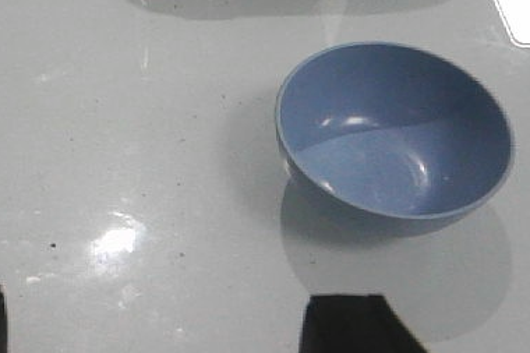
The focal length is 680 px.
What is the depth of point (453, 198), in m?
0.408
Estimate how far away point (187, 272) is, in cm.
40.4
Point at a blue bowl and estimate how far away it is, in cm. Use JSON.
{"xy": [394, 138], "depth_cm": 45.6}
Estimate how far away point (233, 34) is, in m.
0.527
